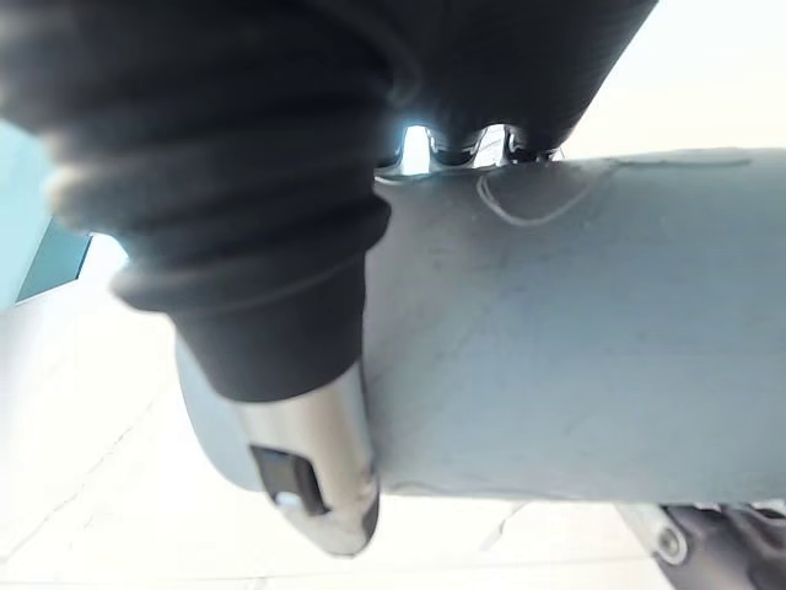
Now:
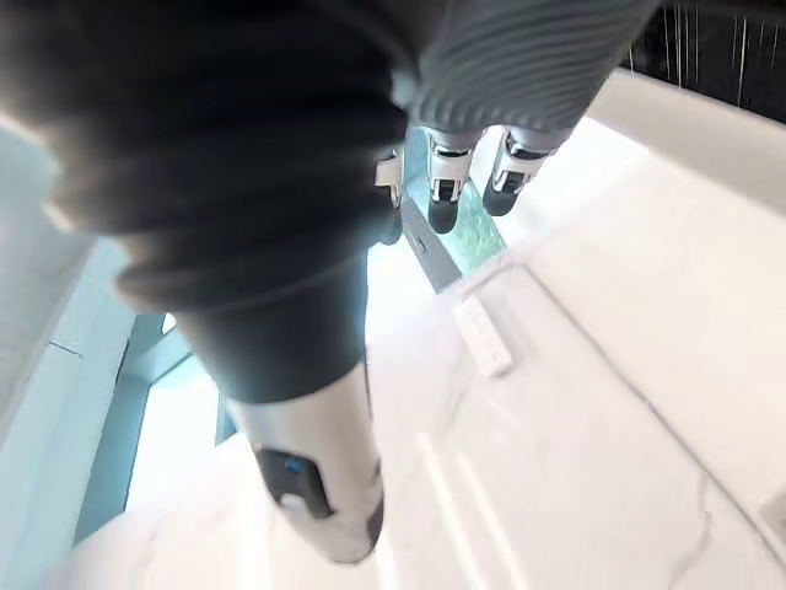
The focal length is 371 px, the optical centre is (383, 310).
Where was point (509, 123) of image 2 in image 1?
on the gripper
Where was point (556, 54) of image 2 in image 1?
on the gripper
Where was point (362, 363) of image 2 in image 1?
on the gripper
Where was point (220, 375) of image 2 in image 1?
on the gripper
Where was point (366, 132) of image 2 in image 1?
on the gripper
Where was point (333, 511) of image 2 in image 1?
on the gripper
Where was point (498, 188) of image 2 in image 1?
moved
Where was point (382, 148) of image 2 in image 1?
on the gripper
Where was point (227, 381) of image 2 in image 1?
on the gripper
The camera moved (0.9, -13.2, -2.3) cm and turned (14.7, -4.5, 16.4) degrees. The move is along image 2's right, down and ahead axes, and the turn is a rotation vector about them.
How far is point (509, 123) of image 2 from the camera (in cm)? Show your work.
In image 1: it moves with the camera, so can't triangulate
Depth by eye ≈ 9.1 cm
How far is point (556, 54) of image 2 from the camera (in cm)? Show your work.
In image 1: it moves with the camera, so can't triangulate
Depth by eye ≈ 7.4 cm
